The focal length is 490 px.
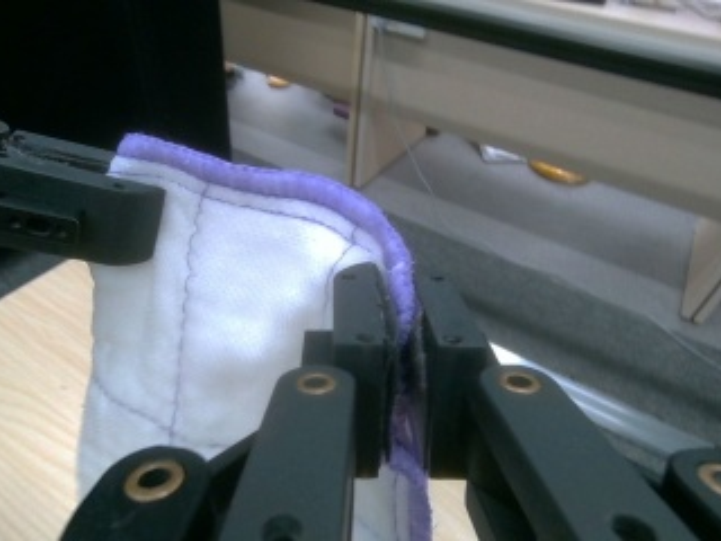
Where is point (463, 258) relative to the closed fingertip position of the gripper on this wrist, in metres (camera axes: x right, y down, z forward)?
(0.315, -0.048, 1.437)

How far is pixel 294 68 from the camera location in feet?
5.463

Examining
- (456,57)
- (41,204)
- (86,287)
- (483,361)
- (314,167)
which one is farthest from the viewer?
(314,167)

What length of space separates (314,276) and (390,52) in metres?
1.482

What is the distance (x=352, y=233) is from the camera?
0.359ft

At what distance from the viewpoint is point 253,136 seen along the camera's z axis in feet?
6.604

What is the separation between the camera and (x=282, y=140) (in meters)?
1.998

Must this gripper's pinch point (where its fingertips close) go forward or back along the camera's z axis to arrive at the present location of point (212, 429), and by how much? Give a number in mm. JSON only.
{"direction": "forward", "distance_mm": 25}

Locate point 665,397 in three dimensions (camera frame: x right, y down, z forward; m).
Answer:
(0.747, 0.312, 1.222)

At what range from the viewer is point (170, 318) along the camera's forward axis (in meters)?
0.128

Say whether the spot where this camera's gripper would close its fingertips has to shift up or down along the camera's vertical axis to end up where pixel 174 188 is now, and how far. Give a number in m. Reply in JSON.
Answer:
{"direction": "up", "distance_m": 0.031}

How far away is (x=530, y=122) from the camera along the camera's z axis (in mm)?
1355

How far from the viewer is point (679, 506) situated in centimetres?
5.5

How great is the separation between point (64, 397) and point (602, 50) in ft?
2.822

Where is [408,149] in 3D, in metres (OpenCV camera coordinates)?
(0.188, -0.474, 1.933)

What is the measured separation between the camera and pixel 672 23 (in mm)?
992

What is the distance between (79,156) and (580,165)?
1.422 meters

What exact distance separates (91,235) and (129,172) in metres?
0.021

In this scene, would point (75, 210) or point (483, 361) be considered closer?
point (483, 361)

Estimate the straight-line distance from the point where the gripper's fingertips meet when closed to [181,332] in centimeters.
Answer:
5.5

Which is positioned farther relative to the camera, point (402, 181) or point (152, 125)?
point (402, 181)

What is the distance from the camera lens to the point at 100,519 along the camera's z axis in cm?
4.8

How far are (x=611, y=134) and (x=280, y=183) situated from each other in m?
1.370

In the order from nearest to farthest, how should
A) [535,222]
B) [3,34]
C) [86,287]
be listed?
[86,287] < [3,34] < [535,222]

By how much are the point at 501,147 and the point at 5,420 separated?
1.356 metres

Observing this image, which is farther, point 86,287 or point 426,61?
point 426,61

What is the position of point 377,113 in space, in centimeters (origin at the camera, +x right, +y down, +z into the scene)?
(5.4, -52.3, 163.5)
